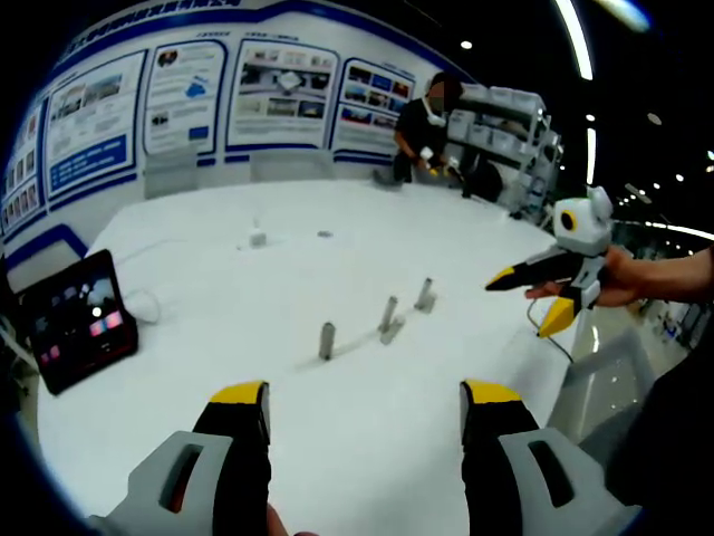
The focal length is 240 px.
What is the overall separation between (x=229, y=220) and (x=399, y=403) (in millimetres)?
586

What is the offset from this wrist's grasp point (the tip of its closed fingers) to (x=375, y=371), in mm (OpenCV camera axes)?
(15, 63, 161)

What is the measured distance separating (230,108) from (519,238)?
2196 mm

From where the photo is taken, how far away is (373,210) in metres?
0.791

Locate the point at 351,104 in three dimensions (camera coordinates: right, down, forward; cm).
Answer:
(-8.7, -168.3, 192.9)

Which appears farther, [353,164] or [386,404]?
[353,164]

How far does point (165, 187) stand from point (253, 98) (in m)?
1.000

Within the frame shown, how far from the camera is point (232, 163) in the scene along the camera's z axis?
166.5cm

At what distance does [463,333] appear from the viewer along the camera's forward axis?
1.170ft

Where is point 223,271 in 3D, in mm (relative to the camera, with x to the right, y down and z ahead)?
(-249, -3, 380)

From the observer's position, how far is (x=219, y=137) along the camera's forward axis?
146.0 cm

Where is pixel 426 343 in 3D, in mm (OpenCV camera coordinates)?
(97, 102, 328)

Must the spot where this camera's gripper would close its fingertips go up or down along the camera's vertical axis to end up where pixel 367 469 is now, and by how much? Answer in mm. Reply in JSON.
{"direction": "down", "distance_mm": 130}

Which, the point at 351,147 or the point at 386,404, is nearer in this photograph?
the point at 386,404

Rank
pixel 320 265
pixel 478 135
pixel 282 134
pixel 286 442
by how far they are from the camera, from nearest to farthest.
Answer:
pixel 286 442
pixel 320 265
pixel 282 134
pixel 478 135

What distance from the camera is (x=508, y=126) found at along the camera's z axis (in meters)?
2.538

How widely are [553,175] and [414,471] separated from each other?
12.356 feet

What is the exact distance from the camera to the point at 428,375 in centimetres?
27.9

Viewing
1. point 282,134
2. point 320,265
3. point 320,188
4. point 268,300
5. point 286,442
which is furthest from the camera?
point 282,134

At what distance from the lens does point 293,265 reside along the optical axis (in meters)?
0.438

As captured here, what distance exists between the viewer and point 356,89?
6.042 feet

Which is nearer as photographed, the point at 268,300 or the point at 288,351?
the point at 288,351

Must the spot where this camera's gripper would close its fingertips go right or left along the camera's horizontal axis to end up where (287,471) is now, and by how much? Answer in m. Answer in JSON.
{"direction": "left", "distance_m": 0.072}

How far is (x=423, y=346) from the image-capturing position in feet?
1.056

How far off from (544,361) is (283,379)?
0.431m

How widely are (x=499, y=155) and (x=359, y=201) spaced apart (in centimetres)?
208.5

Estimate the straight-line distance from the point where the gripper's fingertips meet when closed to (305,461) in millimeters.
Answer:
142
